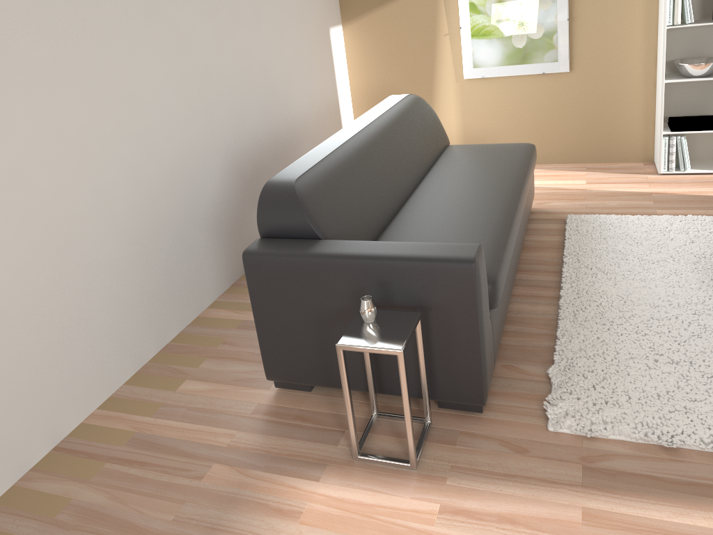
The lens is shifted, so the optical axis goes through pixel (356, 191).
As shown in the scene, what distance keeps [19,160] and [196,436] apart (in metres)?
1.24

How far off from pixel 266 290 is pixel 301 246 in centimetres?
23

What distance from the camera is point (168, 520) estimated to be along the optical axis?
6.54 ft

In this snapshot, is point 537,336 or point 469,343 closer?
point 469,343

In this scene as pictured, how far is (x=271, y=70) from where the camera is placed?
4.06 m

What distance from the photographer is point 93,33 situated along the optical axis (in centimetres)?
261

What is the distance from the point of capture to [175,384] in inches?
107

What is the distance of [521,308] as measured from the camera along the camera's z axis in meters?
2.95

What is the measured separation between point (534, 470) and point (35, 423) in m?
1.83

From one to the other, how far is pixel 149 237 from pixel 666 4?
11.8ft

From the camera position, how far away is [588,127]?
4.83m

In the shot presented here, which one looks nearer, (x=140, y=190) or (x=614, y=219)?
(x=140, y=190)

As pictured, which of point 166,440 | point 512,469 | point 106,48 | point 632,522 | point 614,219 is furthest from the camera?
point 614,219

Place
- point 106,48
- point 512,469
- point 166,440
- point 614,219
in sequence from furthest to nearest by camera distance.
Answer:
point 614,219, point 106,48, point 166,440, point 512,469

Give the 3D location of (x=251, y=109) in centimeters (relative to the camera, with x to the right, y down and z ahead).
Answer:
(-65, -52, 383)

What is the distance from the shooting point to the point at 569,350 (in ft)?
8.33

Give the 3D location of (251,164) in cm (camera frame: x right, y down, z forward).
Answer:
(-65, -17, 382)

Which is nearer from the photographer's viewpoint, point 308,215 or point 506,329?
point 308,215

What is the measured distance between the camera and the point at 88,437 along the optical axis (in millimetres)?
2442

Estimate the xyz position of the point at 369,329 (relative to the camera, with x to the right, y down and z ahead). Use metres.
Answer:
(0.04, 0.46, 2.06)

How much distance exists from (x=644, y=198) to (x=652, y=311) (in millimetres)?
1536

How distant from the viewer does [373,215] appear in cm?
279

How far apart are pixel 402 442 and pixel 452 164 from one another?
1895 millimetres
